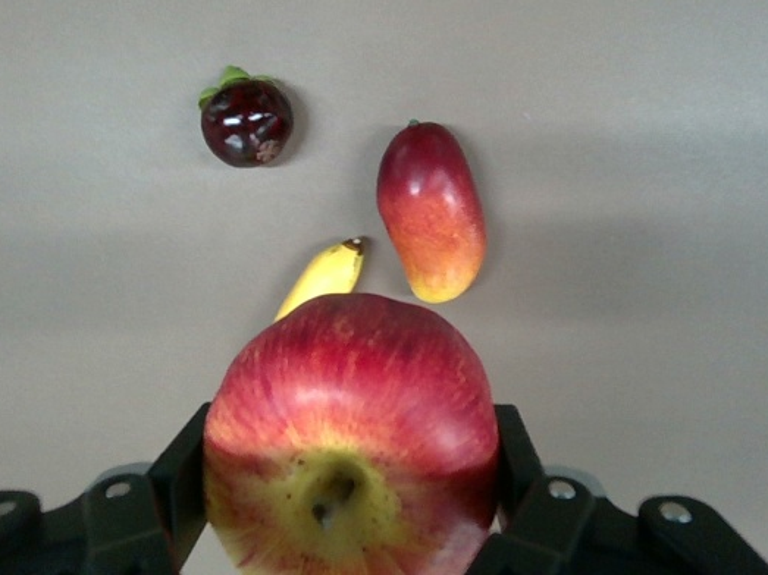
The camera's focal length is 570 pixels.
### Using depth, how far is the apple near (353, 415) from the mangosteen near (245, 121)?
roughly 28.0 centimetres

### What's the depth to the apple?
roughly 12.0 centimetres

### Let me know the length of the mango.
roughly 11.7 centimetres

### Would a 3 centimetres slot accommodate the mango widthwise?
no

